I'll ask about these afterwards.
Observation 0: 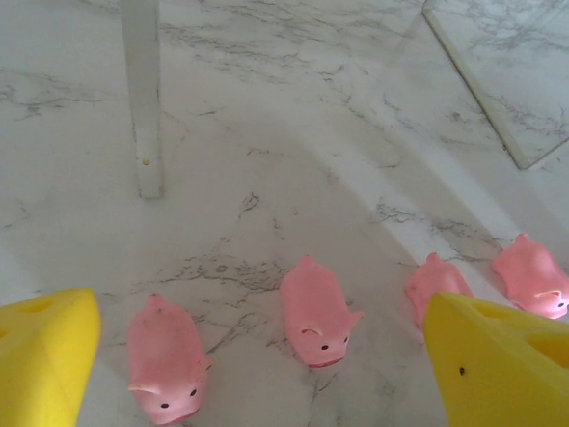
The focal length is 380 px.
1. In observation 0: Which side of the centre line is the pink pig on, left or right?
left
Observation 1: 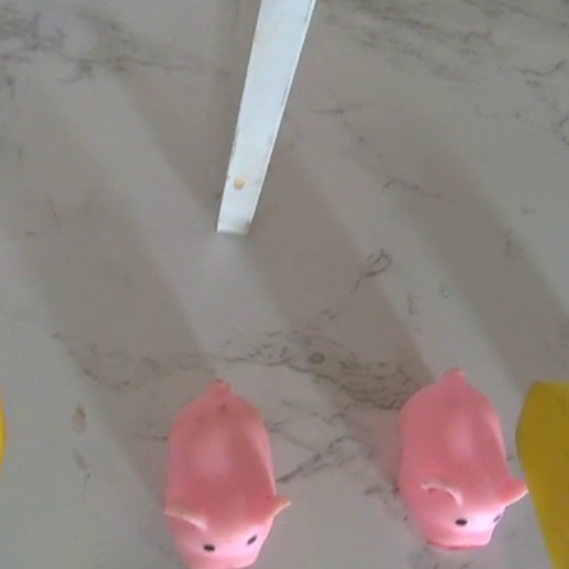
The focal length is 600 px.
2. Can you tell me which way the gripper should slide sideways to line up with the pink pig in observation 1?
right
